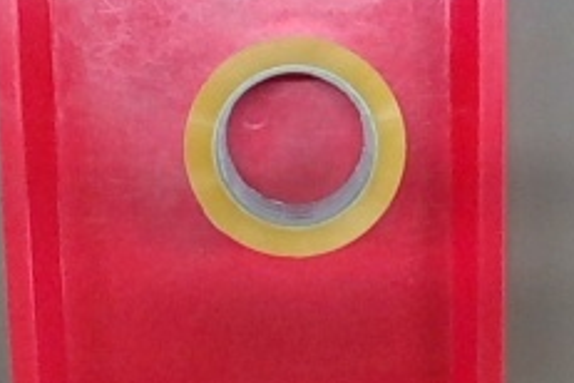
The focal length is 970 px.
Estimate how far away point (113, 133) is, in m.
0.53
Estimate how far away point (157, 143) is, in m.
0.53
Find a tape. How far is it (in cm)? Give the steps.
Location: (274, 227)
Edge pixels: (185, 147), (406, 147)
Size in pixels = 406 - 185 = 221 px
True size ~ 11.1 cm
Distance = focal length * true size / size in pixels = 970 * 11.1 / 221 = 48.7 cm
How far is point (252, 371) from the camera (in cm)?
54.6
